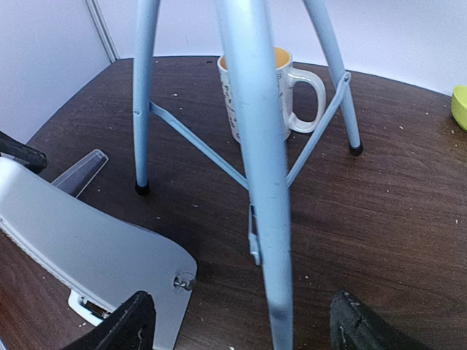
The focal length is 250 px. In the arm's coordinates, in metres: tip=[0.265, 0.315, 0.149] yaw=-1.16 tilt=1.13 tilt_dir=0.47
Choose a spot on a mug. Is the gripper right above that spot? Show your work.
Mug: pixel (289, 76)
Going straight down, the gripper lands at: (262, 329)
Offset right in the picture ≈ 0.055 m
Offset up in the picture ≈ 0.229 m
Picture right, in the arm's axes = (cos(yaw), sin(yaw)) = (cos(-1.16), sin(-1.16)) = (0.399, -0.917)
Picture up, in the arm's axes = (-sin(yaw), cos(yaw)) = (0.917, 0.399)
Move = offset right × picture right + offset up × picture up = 0.055 × (0.399, -0.917) + 0.229 × (0.917, 0.399) = (0.232, 0.041) m
Goal = tip + move = (0.265, 0.315) + (0.232, 0.041) = (0.497, 0.356) m
Distance to move = √(0.232² + 0.041²) = 0.236 m
Lined up (within 0.02 m)? 0.236 ≥ 0.02, so no
